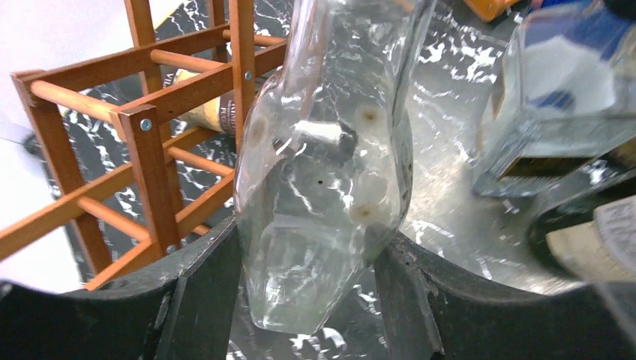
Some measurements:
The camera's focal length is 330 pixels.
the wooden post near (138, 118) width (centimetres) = 2.0
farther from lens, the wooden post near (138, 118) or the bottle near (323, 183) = wooden post
